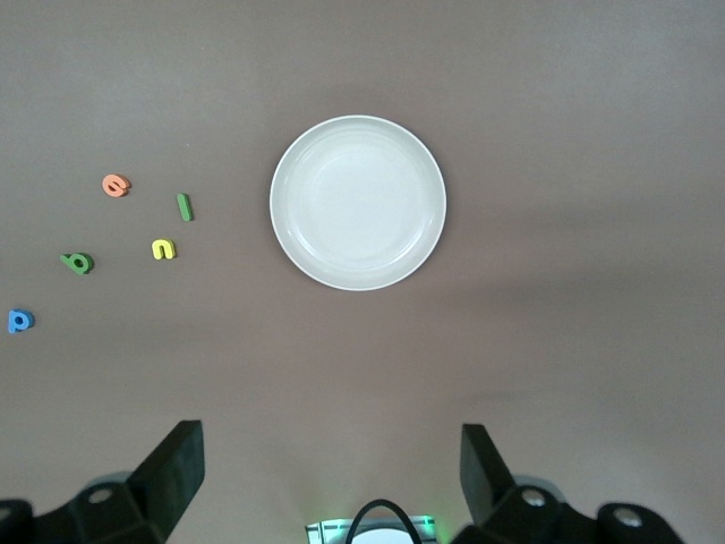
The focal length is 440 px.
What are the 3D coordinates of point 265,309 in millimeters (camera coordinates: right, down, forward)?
(-127, 46, 561)

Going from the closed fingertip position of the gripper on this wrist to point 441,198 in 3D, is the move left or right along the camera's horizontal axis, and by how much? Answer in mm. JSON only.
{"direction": "right", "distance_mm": 96}

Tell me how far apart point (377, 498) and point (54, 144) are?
63.3 cm

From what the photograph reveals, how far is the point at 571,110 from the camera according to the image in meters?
0.483

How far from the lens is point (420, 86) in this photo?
0.477 meters

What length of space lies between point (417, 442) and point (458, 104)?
45.0 centimetres

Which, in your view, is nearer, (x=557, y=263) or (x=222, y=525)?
(x=557, y=263)

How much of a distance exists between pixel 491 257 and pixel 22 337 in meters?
0.617

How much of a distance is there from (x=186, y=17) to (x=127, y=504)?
49.8 centimetres

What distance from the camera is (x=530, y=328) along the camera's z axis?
56.5 cm

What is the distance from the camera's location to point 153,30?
1.514 ft

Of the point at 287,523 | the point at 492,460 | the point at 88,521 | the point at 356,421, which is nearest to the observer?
the point at 88,521

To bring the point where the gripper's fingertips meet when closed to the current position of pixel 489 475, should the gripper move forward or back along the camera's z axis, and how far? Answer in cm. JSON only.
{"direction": "back", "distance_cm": 4.9}

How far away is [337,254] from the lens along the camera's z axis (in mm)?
532

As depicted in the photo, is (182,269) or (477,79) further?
(182,269)

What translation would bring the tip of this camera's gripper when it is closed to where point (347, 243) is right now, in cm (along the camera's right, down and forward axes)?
(-1.1, -9.7, 36.5)

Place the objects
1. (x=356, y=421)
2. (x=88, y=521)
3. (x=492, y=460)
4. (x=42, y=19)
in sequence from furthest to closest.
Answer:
(x=356, y=421), (x=42, y=19), (x=492, y=460), (x=88, y=521)

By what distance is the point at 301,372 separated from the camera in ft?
1.929

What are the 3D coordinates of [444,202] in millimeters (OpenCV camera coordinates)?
(89, -80, 492)

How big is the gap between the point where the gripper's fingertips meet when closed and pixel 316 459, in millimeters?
518

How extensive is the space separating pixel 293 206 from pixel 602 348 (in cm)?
43.7

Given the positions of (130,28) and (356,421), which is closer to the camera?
(130,28)

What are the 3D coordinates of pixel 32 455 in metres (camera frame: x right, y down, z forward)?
(-0.486, 0.265, 0.634)

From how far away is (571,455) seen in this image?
2.057 ft

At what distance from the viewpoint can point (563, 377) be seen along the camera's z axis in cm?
58.7

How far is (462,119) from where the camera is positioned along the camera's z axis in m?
0.487

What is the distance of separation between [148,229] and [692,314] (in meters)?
0.692
